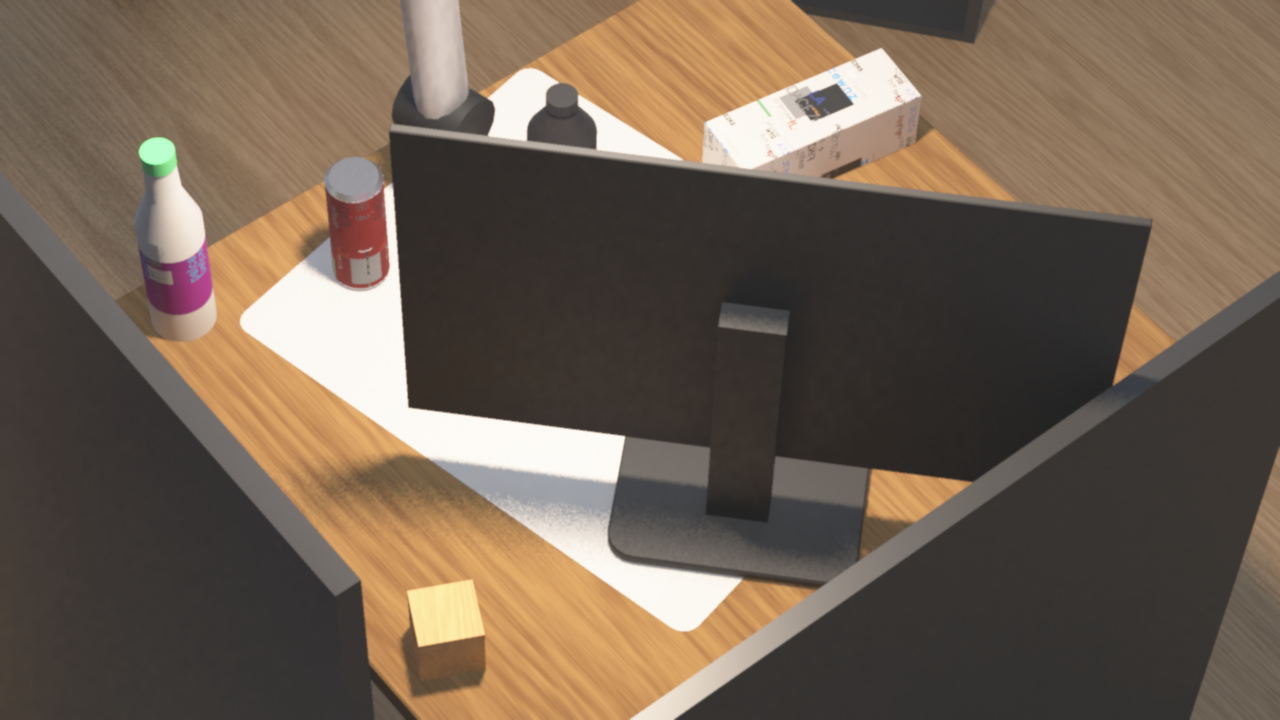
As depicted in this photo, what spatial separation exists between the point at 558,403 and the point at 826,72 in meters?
0.49

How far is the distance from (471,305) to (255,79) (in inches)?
64.84

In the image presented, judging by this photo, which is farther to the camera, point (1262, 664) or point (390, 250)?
point (1262, 664)

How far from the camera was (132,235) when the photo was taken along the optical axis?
3894 mm

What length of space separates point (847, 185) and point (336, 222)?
1.962ft

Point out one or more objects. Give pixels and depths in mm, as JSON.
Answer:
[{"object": "cube", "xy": [446, 630], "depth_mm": 2509}, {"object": "bottle", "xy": [173, 249], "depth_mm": 2649}]

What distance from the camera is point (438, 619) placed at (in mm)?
2515

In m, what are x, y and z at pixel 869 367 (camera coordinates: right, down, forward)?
(0.189, 0.006, 2.481)

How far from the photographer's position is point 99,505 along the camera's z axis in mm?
2289

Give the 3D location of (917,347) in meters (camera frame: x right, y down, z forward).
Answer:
(0.226, -0.010, 2.451)

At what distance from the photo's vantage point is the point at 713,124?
283.4 cm

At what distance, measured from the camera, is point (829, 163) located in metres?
2.87

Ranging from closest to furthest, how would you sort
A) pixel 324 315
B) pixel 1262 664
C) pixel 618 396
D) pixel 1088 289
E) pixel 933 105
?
pixel 1088 289 → pixel 618 396 → pixel 324 315 → pixel 1262 664 → pixel 933 105

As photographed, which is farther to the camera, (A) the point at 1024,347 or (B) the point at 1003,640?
(B) the point at 1003,640

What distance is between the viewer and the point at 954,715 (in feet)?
8.70

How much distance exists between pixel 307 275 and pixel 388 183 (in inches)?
5.25

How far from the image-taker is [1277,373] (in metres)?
2.62

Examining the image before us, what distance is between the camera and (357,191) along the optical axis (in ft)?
8.83
